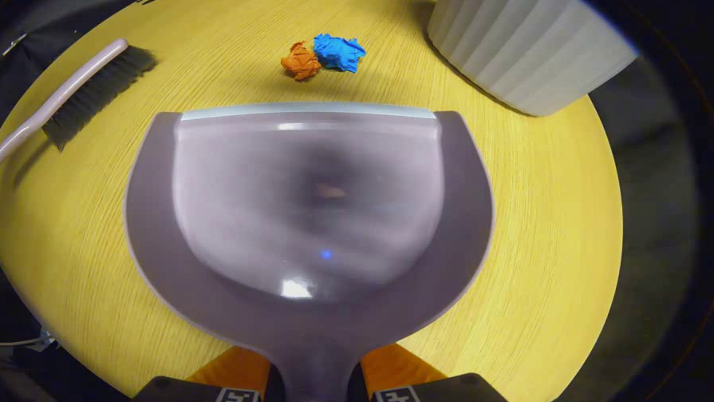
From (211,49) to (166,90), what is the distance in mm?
70

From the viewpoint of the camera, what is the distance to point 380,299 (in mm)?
141

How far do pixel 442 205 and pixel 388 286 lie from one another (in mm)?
69

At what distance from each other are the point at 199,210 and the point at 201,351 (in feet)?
0.342

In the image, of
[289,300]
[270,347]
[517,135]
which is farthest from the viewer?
[517,135]

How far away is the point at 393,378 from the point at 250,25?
0.353 m

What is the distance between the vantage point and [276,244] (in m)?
0.139

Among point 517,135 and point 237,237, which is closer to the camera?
point 237,237

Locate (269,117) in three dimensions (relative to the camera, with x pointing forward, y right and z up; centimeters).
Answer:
(14.9, -5.4, 6.2)

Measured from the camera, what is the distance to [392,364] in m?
0.091

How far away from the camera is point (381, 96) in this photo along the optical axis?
0.621 ft

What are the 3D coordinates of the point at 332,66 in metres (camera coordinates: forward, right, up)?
(0.188, -0.016, 0.128)

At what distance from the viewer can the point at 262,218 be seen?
0.462 ft

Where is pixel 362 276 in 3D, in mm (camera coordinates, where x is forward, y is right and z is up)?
(147, 4, -51)

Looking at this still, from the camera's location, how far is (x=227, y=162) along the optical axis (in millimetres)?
143

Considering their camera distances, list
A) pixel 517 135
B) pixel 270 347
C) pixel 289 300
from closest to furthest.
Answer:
pixel 270 347
pixel 289 300
pixel 517 135

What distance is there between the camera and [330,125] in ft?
0.524

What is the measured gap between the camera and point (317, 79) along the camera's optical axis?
185 millimetres

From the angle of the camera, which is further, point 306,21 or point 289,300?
point 306,21

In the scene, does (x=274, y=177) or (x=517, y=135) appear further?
(x=517, y=135)

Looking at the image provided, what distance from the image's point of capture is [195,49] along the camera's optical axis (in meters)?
0.183

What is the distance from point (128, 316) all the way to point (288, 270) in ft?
0.422

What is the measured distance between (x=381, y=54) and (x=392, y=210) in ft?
0.566
